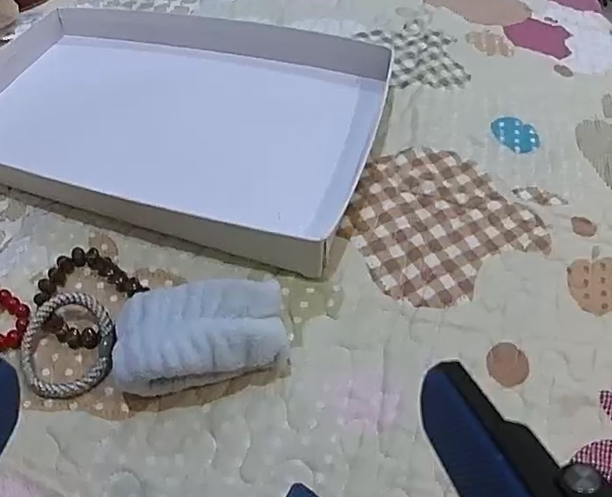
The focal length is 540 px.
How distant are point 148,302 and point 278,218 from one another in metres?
0.109

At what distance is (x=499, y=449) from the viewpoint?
0.085 meters

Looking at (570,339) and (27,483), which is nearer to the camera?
(27,483)

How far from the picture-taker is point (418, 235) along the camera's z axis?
0.324 meters

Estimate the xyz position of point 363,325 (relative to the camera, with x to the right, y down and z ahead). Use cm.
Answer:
(3.2, 4.1, 28.6)

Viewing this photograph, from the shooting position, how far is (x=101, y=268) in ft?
0.970

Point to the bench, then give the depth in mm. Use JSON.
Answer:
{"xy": [459, 318], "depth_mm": 289}

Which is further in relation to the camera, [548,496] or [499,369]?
[499,369]

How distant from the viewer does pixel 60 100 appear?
1.323 feet

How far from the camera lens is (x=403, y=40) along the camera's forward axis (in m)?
0.467

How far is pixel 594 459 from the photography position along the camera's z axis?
23.7 centimetres

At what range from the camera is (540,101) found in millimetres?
417

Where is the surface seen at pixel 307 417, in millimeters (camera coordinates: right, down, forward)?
(2, 82, 253)

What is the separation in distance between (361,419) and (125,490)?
119 mm

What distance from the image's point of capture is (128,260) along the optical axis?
30.7 centimetres

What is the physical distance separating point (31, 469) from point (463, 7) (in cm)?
56.0

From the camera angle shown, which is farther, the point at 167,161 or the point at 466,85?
the point at 466,85
